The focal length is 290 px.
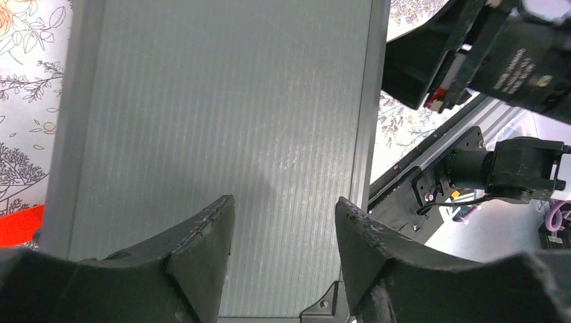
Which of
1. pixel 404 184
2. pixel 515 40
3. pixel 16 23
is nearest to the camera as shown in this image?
pixel 515 40

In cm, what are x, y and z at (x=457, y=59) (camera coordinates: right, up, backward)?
(12.7, 7.8, -21.3)

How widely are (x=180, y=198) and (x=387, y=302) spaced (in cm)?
13.9

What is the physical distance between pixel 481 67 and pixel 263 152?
17.3cm

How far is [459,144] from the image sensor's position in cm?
49.7

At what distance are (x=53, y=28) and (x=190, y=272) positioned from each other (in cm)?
27.2

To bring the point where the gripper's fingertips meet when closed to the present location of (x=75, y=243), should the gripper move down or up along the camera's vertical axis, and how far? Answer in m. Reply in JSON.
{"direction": "down", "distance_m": 0.026}

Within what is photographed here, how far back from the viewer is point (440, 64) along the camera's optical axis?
0.221 metres

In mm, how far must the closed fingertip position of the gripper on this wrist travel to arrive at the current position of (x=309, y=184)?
60

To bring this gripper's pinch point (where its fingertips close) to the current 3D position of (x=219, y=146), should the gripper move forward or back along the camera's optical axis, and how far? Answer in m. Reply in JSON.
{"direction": "forward", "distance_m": 0.033}

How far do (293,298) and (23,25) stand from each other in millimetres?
301

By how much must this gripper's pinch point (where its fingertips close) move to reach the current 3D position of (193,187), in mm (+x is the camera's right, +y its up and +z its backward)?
(-55, 5, -29)

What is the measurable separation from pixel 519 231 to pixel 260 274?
0.683m

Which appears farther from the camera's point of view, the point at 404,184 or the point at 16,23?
the point at 404,184

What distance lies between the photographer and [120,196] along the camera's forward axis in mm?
165

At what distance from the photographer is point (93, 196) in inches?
6.34

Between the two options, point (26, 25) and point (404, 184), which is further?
point (404, 184)

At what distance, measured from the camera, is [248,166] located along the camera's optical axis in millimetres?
190

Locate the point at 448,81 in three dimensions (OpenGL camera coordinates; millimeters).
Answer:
(127, 65, -225)

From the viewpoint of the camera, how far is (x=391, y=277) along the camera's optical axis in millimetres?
68

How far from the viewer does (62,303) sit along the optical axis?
4.1 centimetres

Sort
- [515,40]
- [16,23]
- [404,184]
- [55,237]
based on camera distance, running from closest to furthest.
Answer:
[55,237] → [515,40] → [16,23] → [404,184]

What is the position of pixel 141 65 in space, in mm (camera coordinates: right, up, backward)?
(-83, 57, -165)

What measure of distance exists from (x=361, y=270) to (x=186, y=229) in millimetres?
60

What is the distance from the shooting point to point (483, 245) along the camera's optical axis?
55.9cm

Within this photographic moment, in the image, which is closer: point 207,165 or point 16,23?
point 207,165

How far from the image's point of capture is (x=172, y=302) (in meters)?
0.071
